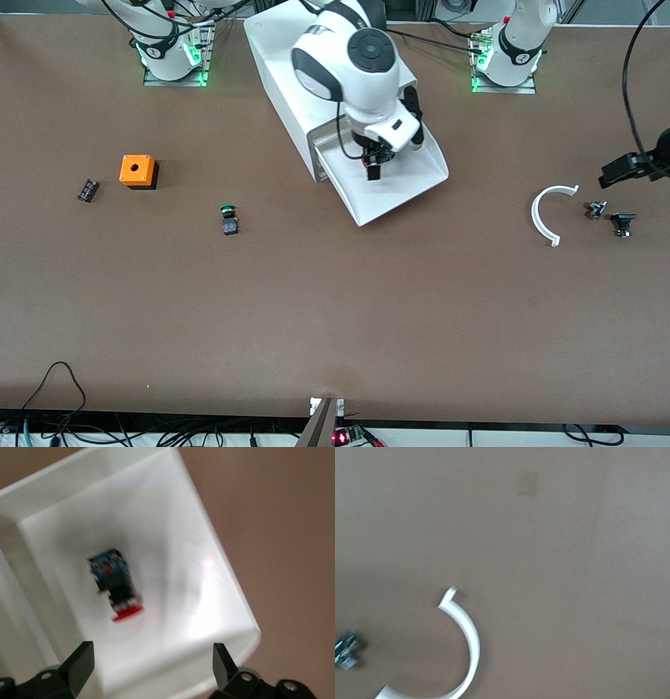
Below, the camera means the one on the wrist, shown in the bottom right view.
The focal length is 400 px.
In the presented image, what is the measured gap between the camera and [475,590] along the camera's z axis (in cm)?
53.2

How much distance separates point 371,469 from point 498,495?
16.3 centimetres

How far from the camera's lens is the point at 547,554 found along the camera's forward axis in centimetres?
52.6

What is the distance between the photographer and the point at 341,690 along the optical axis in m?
0.55

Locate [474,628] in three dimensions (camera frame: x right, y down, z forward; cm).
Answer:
(-3.7, 7.5, 53.2)

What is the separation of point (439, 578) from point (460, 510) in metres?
0.09

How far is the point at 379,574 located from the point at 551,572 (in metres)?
0.23

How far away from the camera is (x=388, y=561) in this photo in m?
0.53

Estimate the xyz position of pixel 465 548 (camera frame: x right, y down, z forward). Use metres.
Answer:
(-0.047, -0.031, 0.528)

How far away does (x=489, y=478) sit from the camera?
519mm

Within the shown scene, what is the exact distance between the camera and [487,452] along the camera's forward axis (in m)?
0.52

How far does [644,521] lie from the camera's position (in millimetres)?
519

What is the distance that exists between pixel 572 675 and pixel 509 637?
0.340 ft

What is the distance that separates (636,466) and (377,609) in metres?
0.39

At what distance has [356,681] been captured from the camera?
0.55 meters

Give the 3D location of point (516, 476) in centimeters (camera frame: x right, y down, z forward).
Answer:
(1.8, -12.2, 51.8)

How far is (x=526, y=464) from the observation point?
0.52m

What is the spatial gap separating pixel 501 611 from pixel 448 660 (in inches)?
3.91
